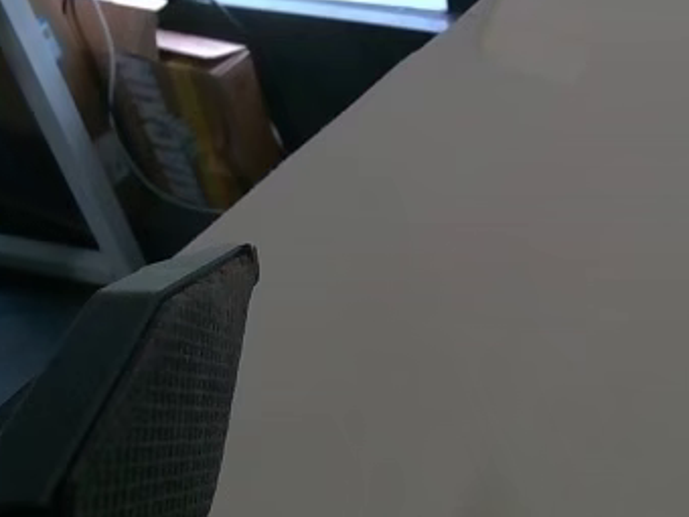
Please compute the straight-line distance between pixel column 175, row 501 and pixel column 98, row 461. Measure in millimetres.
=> 15
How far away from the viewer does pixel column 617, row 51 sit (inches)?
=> 12.6
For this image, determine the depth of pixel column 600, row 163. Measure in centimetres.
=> 26.8
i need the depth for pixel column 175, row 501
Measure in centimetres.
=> 7.9
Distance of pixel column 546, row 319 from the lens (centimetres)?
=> 21.6
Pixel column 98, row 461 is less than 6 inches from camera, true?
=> yes
